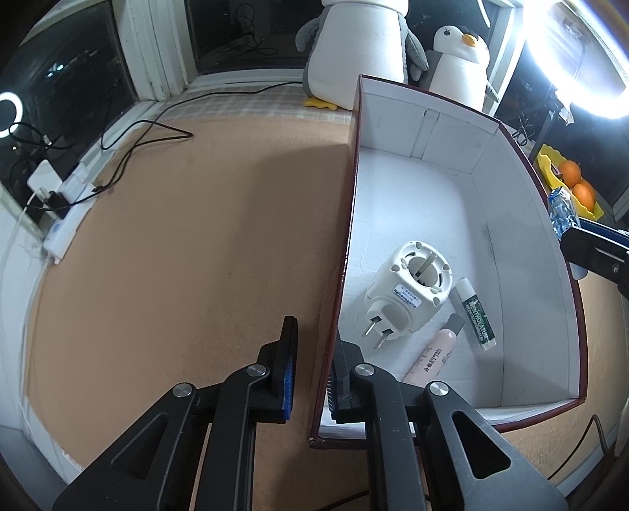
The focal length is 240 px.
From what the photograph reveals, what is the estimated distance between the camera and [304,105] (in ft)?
1.153

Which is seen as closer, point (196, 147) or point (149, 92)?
point (196, 147)

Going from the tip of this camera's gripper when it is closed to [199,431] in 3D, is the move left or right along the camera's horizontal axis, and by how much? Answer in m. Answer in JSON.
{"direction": "left", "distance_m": 0.036}

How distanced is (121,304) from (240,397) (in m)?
0.205

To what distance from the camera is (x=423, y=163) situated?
0.932 feet

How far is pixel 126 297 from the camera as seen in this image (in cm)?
18.8

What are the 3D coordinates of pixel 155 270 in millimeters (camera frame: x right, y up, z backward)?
(-152, -9, -203)

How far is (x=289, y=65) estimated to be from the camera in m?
0.398

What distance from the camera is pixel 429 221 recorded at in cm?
23.7

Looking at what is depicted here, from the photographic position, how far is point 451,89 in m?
0.277

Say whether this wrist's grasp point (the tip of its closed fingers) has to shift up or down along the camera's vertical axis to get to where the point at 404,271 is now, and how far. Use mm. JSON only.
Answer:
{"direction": "up", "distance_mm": 28}

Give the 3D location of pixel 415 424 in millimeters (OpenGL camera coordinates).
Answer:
(36, -55, -63)

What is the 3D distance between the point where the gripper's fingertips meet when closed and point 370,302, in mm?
59

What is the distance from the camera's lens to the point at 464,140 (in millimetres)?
239

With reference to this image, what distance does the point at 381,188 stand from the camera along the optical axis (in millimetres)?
255

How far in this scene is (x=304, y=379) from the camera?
166 millimetres

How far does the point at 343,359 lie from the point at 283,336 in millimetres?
29

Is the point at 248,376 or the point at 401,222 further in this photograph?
the point at 401,222

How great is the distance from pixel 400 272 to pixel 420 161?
0.218 m

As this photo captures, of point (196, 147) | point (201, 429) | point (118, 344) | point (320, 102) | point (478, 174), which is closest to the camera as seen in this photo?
point (201, 429)

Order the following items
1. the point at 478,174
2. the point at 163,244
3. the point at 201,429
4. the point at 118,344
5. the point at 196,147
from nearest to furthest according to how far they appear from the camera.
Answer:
1. the point at 201,429
2. the point at 118,344
3. the point at 163,244
4. the point at 478,174
5. the point at 196,147

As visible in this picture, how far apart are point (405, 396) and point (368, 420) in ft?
0.053

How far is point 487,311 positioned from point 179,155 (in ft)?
1.395

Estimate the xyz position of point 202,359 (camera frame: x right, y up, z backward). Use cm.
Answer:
(-8.6, -7.8, -16.9)

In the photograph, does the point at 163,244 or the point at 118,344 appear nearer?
the point at 118,344

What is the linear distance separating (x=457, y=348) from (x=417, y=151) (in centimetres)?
24.7

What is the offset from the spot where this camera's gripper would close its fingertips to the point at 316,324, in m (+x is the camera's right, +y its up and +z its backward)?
(0.005, -0.015, -0.056)
